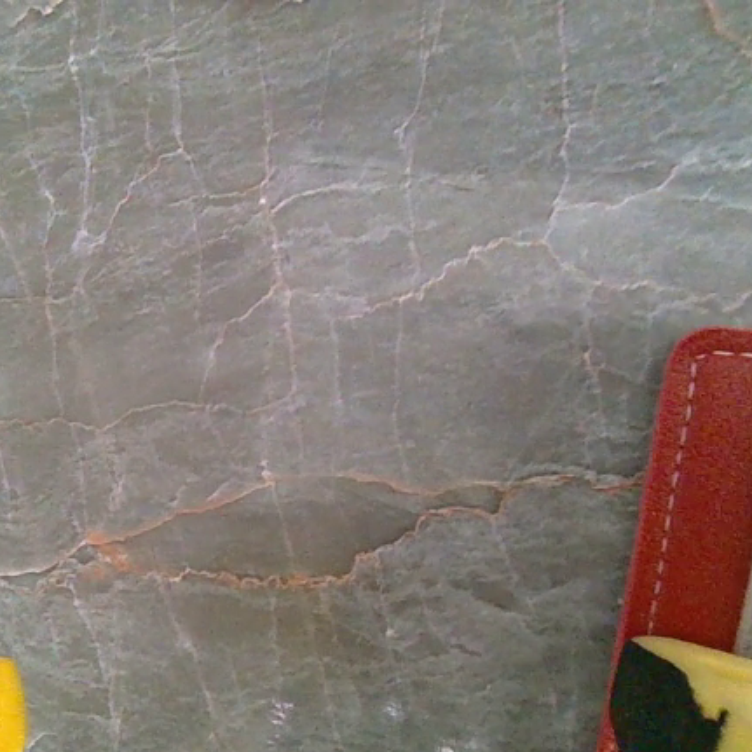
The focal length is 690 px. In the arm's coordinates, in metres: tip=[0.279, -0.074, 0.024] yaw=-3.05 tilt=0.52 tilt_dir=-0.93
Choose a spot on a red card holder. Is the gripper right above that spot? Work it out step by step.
Red card holder: at (730, 379)
Going straight down, the gripper lands at: (349, 635)
Offset right in the picture ≈ 0.053 m
Offset up in the picture ≈ 0.039 m
Picture right, in the arm's axes = (cos(yaw), sin(yaw)) = (cos(-3.05), sin(-3.05)) = (-0.996, -0.091)
Picture up, in the arm's axes = (-sin(yaw), cos(yaw)) = (0.091, -0.996)
Move = offset right × picture right + offset up × picture up = 0.053 × (-0.996, -0.091) + 0.039 × (0.091, -0.996) = (-0.049, -0.044) m
New position = tip + move = (0.279, -0.074) + (-0.049, -0.044) = (0.230, -0.118) m
Length of the move = √((-0.049)² + (-0.044)²) = 0.066 m
Lined up (within 0.02 m)? 0.066 ≥ 0.02, so no
